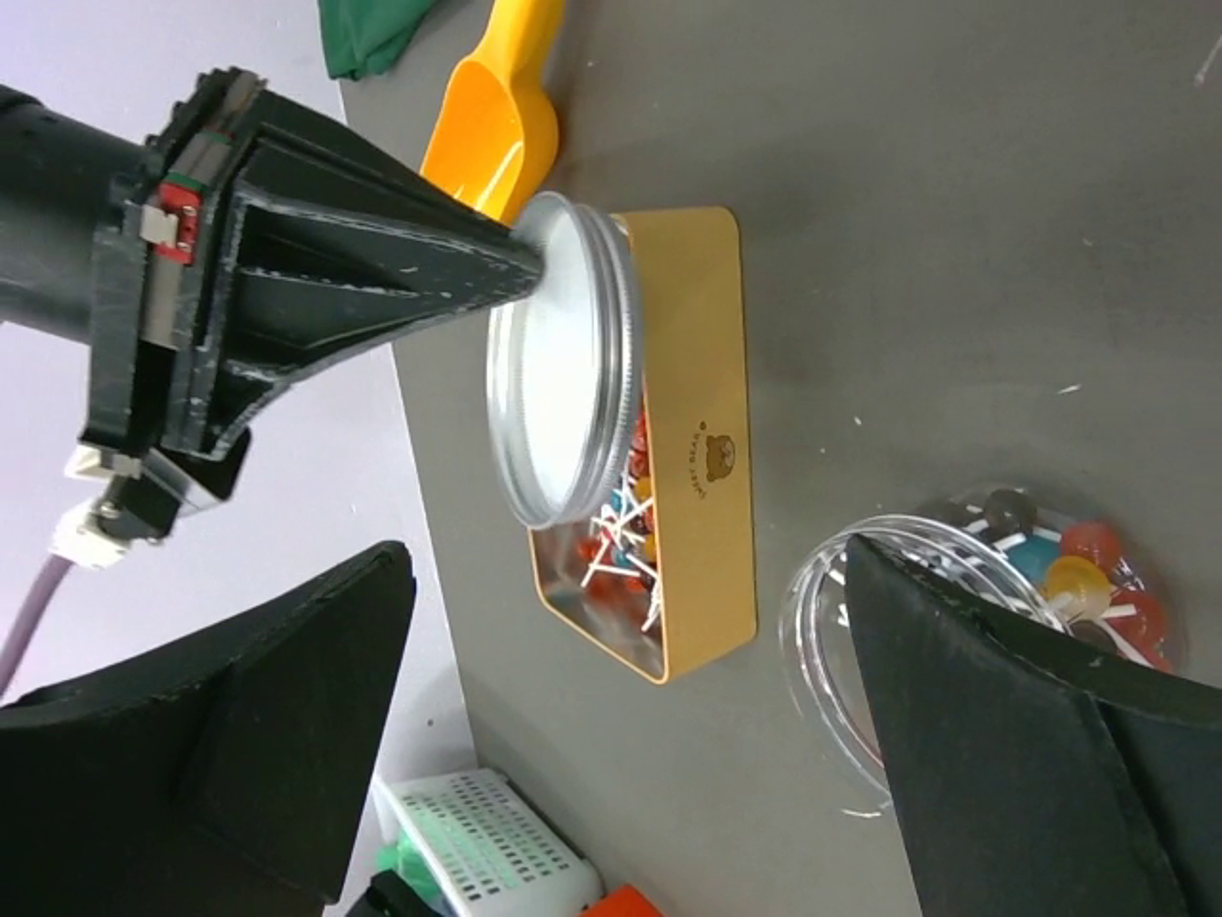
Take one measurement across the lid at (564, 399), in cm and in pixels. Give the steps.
Physical span ≈ 7.7 cm
Edge pixels: (564, 197), (564, 522)
Apparent span = 522 − 197 = 325 px
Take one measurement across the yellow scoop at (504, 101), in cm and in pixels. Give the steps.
Physical span ≈ 5.5 cm
Edge pixels: (448, 83), (555, 118)
Apparent span = √((555 − 448)² + (118 − 83)²) = 113 px
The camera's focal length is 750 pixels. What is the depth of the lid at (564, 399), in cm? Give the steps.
Distance from the camera = focal length × physical span ÷ apparent span = 750 × 7.7 ÷ 325 = 17.8 cm
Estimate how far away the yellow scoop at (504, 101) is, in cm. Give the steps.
Distance from the camera = focal length × physical span ÷ apparent span = 750 × 5.5 ÷ 113 = 36.5 cm
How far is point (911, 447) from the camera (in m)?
0.242
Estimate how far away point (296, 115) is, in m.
0.196
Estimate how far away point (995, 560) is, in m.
0.177
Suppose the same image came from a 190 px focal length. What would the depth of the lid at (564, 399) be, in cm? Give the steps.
Distance from the camera = focal length × physical span ÷ apparent span = 190 × 7.7 ÷ 325 = 4.5 cm
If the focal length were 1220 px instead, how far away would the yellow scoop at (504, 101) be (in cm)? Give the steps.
Distance from the camera = focal length × physical span ÷ apparent span = 1220 × 5.5 ÷ 113 = 59.4 cm
